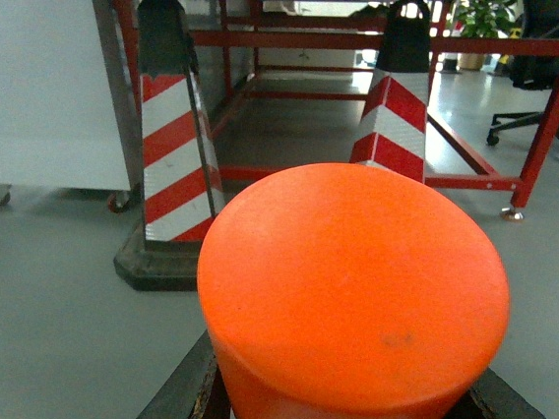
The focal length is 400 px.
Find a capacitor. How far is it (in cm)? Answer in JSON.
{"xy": [352, 285], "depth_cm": 6.0}
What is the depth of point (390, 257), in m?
0.06
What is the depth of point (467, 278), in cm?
6.3
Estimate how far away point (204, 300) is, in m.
0.06
